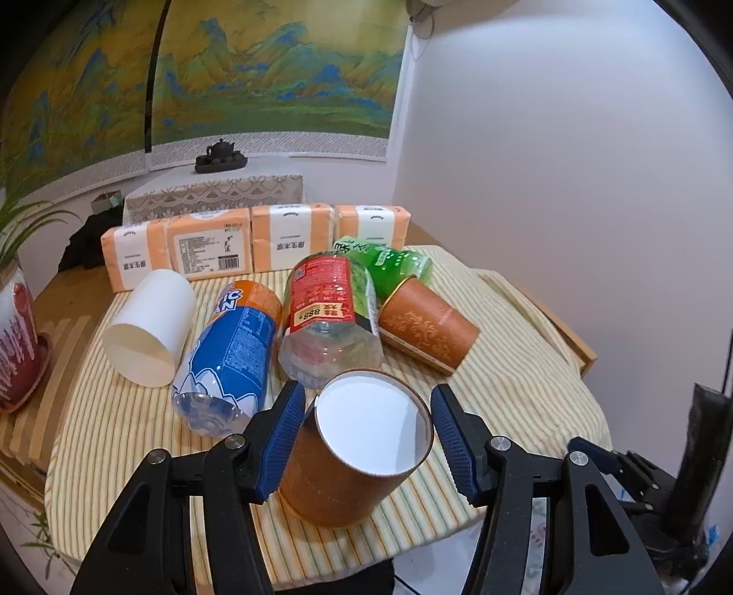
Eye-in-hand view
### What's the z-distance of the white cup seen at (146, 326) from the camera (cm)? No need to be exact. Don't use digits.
seventeen centimetres

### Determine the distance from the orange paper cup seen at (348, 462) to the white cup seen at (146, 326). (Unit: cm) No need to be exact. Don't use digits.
eighteen centimetres

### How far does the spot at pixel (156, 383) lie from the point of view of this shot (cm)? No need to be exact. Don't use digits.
twenty centimetres

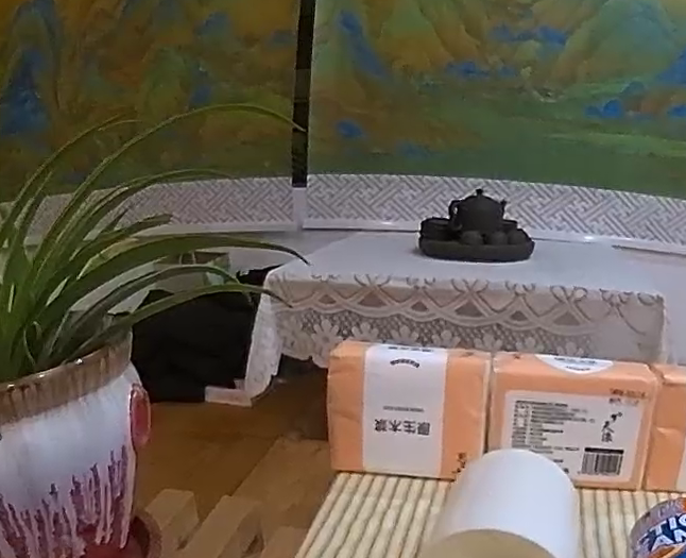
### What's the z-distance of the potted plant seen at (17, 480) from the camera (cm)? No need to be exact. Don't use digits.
twenty-eight centimetres

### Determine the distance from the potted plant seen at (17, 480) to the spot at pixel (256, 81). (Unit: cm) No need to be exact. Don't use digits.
one hundred seventy-two centimetres

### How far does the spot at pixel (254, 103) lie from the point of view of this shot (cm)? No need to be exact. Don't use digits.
one hundred eighty-seven centimetres

